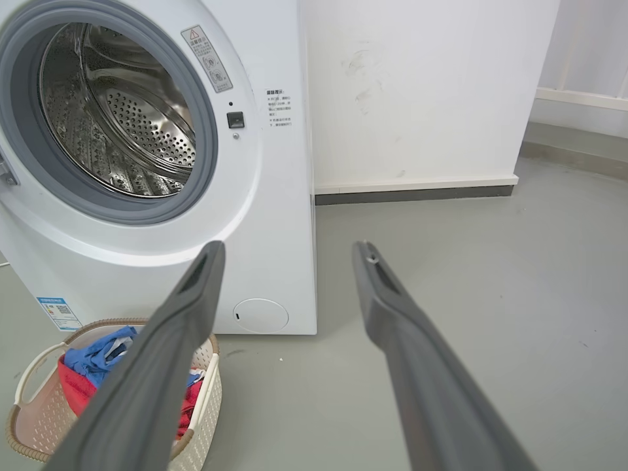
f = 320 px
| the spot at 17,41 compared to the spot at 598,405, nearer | The spot at 17,41 |
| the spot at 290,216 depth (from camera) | 50.9 centimeters |
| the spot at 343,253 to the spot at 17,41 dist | 81.1 centimeters |
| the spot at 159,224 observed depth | 54.3 centimeters |
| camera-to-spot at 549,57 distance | 132.0 centimeters |
